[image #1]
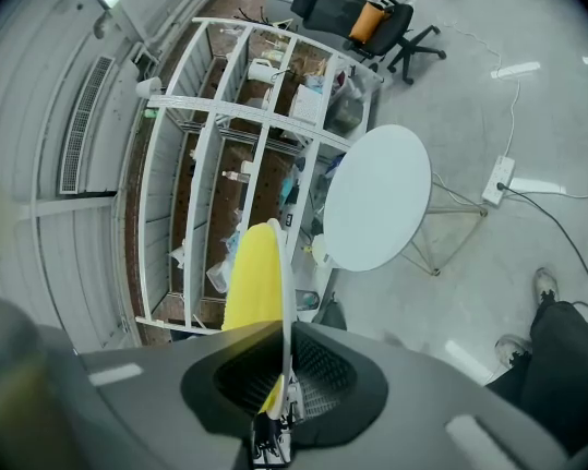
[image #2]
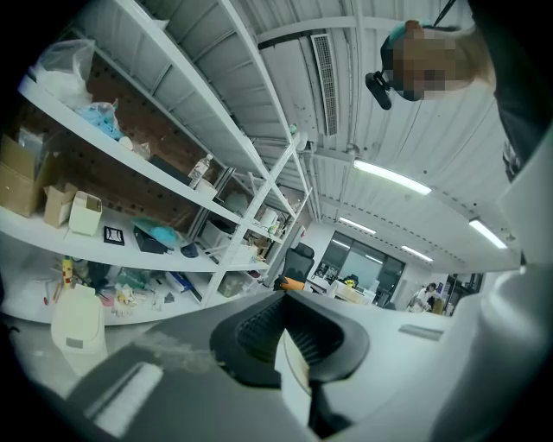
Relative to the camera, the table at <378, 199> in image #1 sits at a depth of 433 mm.
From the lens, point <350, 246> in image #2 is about 4925 mm away.
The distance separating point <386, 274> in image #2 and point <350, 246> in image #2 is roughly 1865 mm.
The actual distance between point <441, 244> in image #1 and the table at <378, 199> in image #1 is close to 652 mm.
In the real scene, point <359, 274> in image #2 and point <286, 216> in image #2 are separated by 4150 mm, point to point.
